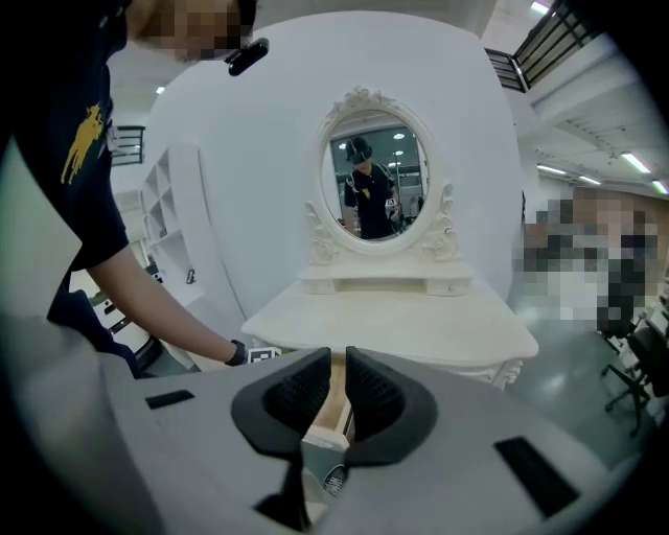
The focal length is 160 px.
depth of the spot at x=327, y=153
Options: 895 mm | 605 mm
605 mm
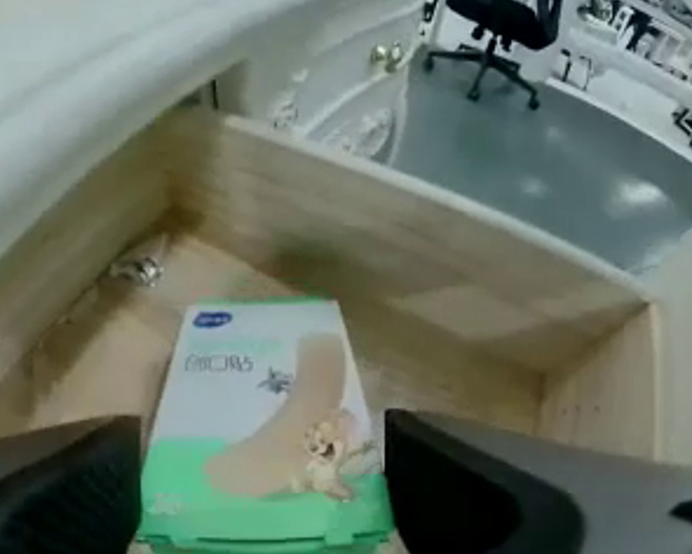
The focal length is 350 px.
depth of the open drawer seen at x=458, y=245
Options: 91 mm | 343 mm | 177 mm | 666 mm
177 mm
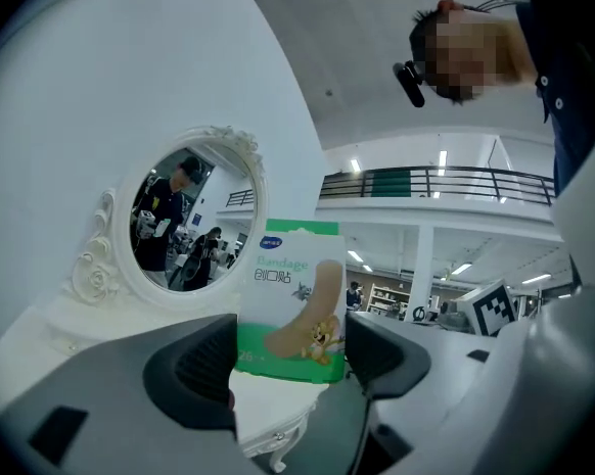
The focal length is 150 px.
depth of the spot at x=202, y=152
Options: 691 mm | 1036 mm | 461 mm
461 mm
